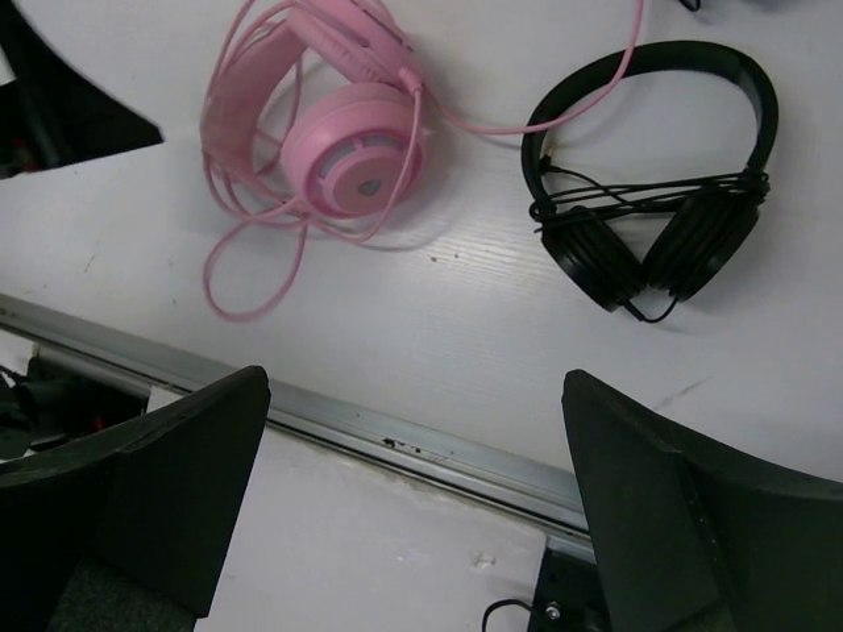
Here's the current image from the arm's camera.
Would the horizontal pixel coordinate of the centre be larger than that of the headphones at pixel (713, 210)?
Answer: No
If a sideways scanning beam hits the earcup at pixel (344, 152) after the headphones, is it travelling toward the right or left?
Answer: Left
